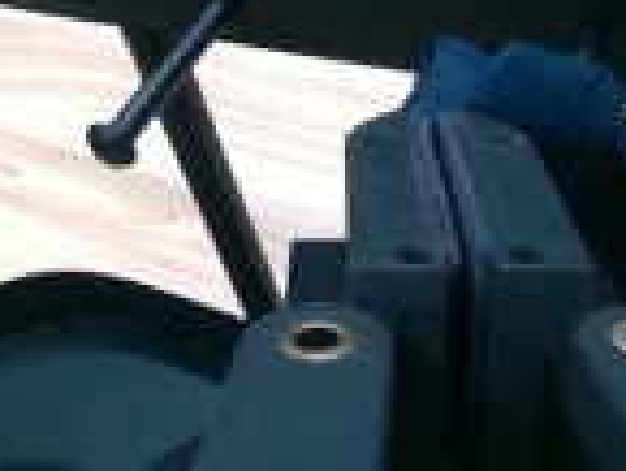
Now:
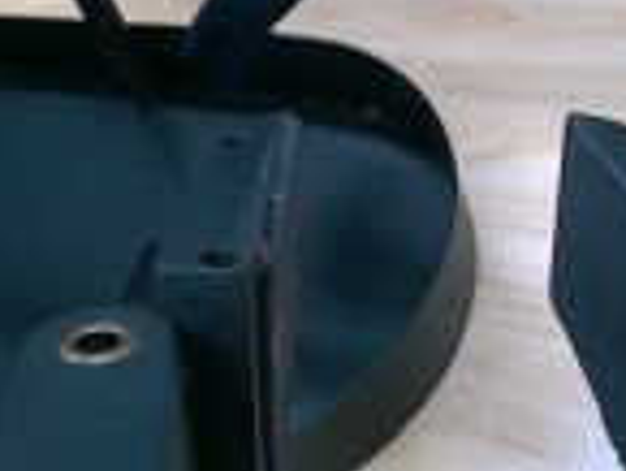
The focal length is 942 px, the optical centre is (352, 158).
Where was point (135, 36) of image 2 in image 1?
hidden
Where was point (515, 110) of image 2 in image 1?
out of view
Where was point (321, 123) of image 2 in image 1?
out of view
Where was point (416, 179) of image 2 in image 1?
out of view
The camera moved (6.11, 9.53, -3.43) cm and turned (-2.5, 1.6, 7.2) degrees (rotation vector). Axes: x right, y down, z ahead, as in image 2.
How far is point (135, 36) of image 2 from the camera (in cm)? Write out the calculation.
Same point in image 1: hidden, so can't triangulate
Estimated depth ≈ 33.4 cm
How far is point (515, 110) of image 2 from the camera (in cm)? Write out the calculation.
Same point in image 1: out of view, so can't triangulate
Estimated depth ≈ 30.2 cm
